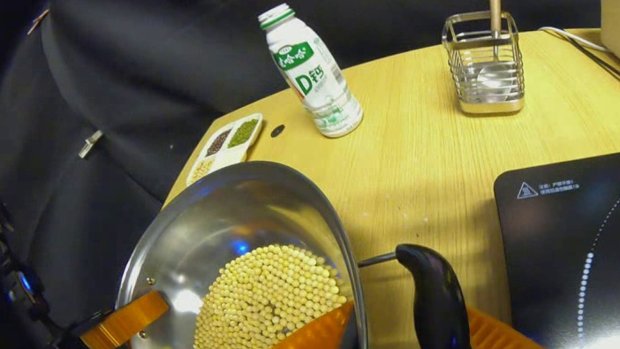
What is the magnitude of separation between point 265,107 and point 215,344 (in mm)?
498

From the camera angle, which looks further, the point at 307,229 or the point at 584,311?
the point at 307,229

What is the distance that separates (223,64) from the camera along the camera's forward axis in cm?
64.7

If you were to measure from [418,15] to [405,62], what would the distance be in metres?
0.185

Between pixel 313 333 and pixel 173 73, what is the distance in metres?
0.781

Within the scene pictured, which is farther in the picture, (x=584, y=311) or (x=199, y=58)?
(x=199, y=58)

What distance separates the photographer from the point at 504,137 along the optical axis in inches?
9.01

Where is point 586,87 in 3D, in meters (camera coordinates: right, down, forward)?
(0.306, -0.125, 0.195)

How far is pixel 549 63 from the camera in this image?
9.86 inches

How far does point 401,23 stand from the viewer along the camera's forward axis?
503 millimetres

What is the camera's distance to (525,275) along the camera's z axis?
0.363ft

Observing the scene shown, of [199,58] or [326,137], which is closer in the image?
[326,137]

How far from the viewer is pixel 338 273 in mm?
202

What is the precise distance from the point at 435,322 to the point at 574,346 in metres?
0.086

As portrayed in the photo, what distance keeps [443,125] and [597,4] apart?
618 millimetres

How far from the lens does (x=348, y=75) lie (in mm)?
487

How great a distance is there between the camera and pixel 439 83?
0.339 m

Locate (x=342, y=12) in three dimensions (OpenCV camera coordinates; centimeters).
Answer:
(3.8, -38.7, 51.3)

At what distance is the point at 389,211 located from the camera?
0.256m

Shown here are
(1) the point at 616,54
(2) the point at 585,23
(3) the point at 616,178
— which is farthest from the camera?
(2) the point at 585,23

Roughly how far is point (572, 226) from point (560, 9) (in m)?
0.645

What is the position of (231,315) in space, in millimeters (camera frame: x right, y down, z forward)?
(-85, 145, 233)

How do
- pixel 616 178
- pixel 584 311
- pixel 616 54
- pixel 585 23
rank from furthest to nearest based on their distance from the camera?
pixel 585 23 > pixel 616 54 > pixel 616 178 > pixel 584 311
